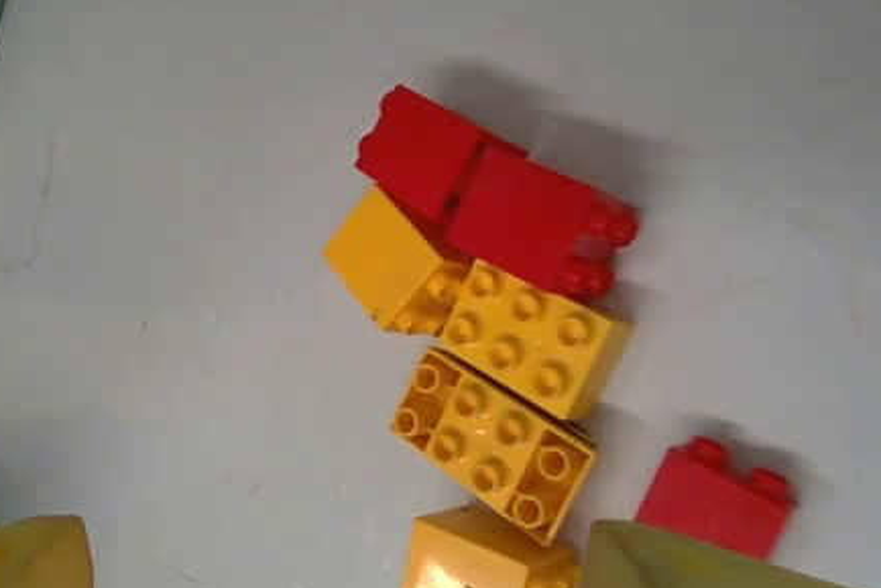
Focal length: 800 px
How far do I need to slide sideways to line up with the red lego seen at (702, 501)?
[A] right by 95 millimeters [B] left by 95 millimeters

A

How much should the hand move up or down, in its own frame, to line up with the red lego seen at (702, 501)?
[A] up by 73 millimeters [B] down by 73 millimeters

B

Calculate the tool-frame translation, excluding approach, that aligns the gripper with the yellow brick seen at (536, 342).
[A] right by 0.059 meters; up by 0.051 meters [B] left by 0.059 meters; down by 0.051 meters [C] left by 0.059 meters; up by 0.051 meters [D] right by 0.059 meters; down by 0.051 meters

D

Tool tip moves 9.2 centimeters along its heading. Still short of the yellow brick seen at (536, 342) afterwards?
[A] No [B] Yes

B

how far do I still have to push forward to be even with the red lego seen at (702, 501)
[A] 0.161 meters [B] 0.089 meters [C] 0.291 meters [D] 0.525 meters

B

